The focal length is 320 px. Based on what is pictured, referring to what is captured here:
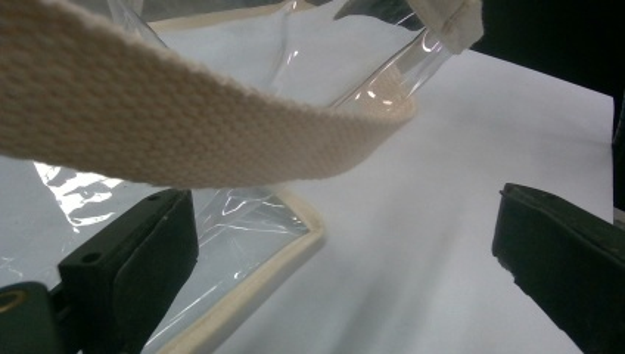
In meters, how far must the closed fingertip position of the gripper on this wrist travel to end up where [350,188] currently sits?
0.123

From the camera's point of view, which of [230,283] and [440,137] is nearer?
[230,283]

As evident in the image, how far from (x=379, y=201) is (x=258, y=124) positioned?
190 millimetres

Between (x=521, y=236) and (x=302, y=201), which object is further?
(x=302, y=201)

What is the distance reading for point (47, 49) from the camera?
34 mm

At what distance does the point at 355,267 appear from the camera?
0.184 metres

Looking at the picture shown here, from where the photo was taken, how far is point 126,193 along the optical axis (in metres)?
0.198

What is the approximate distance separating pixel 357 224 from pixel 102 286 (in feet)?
0.553

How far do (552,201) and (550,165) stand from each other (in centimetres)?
28.3

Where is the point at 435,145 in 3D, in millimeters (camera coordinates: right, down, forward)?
(114, -30, 298)

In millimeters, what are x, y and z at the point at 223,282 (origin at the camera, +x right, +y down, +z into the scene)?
(-45, 53, 161)

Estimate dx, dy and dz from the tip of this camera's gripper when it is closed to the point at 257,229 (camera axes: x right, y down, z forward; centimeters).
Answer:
(-4.2, 2.3, 7.5)

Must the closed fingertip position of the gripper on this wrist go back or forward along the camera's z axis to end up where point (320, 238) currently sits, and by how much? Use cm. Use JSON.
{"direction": "forward", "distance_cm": 7.8}

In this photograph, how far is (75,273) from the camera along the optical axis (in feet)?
0.174

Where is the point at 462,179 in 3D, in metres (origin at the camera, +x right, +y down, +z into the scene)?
(0.124, 0.002, 0.266)

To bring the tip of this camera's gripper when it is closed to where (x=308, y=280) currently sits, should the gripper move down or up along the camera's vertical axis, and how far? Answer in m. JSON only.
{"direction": "down", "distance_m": 0.049}

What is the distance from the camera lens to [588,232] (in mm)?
67

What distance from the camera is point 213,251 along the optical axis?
173 mm

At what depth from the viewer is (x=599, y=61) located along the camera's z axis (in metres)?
0.509

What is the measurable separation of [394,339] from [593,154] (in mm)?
333

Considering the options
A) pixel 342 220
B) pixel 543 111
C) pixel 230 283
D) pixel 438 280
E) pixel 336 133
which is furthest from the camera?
pixel 543 111

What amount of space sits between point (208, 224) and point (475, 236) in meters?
0.175

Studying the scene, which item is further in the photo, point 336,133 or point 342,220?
point 342,220

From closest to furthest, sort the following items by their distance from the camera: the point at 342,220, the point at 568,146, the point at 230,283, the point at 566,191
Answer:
the point at 230,283 < the point at 342,220 < the point at 566,191 < the point at 568,146

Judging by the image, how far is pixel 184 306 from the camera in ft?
0.488

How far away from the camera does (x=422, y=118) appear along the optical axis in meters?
0.332

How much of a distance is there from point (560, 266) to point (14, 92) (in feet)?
0.329
